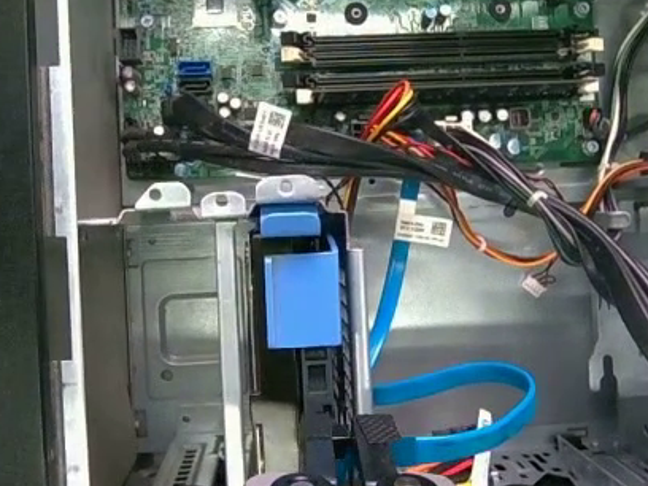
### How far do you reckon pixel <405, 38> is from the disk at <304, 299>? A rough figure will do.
18 centimetres

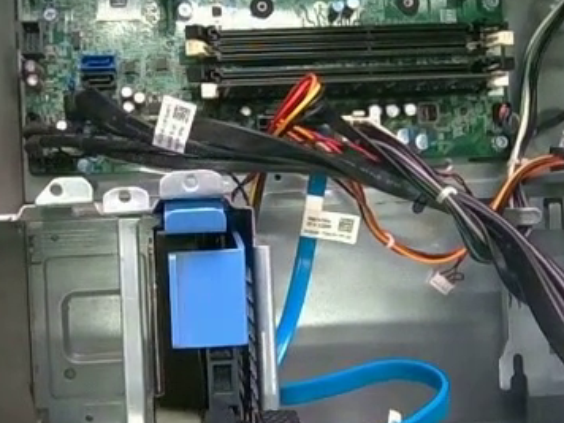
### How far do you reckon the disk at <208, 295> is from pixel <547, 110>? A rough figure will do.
25 centimetres

